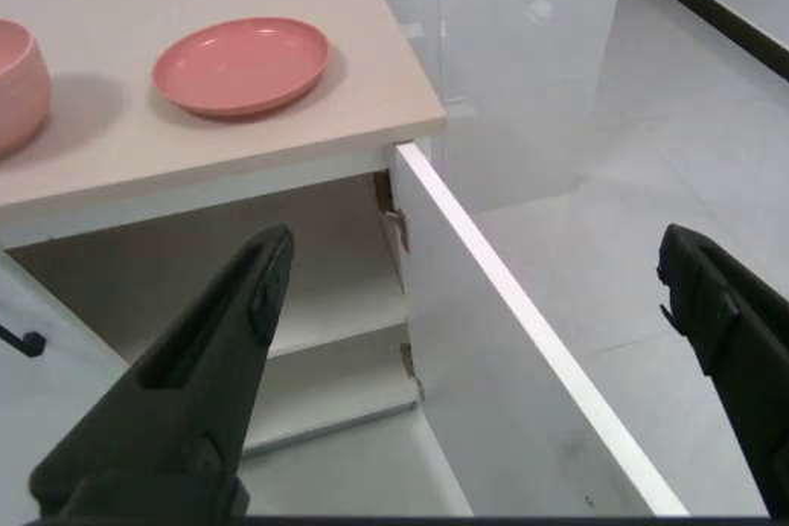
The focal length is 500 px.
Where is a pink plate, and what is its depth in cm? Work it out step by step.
Pixel: (244, 66)
Edges: (157, 88), (328, 45)
Apparent span = √((328 - 157)² + (88 - 45)²) = 176 px
Real span ≈ 16.7 cm
Distance = focal length × real span / apparent span = 500 × 16.7 / 176 = 47.4 cm
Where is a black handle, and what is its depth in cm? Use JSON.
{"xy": [31, 345], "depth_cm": 51.8}
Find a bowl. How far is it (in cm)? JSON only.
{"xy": [0, 44], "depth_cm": 44.7}
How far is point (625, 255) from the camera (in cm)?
131.7
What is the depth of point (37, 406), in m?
0.631
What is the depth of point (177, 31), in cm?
56.9
